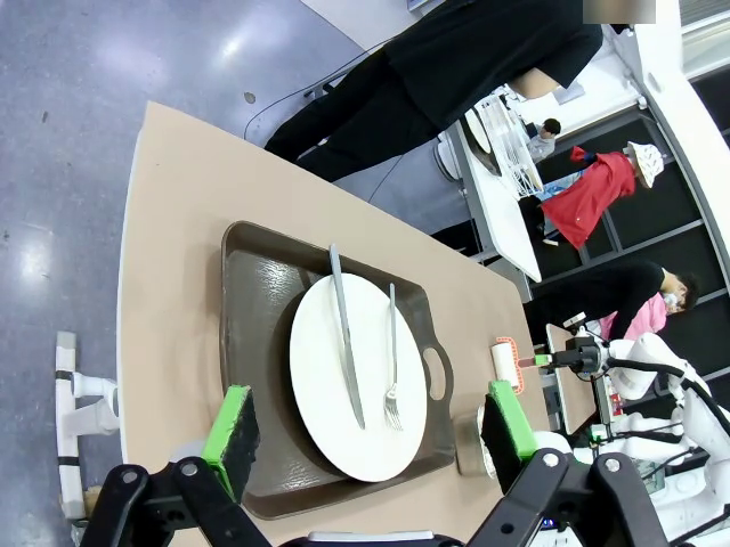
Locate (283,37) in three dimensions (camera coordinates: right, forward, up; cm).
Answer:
(-53.0, 236.6, 159.8)

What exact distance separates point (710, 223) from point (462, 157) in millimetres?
4279

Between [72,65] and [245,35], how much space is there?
3.864ft

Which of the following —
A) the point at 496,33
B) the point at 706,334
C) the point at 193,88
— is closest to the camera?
the point at 496,33

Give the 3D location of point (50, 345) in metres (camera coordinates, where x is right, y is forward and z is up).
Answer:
(-0.867, 0.904, -0.183)

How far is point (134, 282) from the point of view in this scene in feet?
1.034

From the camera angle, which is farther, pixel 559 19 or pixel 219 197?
pixel 559 19

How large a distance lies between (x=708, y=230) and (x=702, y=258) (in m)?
0.348

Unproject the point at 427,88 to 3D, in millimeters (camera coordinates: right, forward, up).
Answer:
(174, 1050, 528)

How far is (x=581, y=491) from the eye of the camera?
0.285 feet

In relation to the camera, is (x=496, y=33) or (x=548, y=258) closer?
(x=496, y=33)

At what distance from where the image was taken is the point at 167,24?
157.7 centimetres

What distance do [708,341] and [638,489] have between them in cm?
500.0

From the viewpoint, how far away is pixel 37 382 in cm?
84.2

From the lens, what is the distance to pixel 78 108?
3.726 feet

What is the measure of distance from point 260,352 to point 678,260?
16.566ft

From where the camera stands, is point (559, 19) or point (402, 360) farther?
point (559, 19)

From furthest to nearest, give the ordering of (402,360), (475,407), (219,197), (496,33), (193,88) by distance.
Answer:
(193,88) → (496,33) → (475,407) → (402,360) → (219,197)

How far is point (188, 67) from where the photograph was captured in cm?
162.8

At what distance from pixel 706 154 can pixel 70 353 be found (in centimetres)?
598.1

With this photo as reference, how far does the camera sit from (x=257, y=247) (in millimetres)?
428

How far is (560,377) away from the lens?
6.313ft

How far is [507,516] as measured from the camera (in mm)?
77
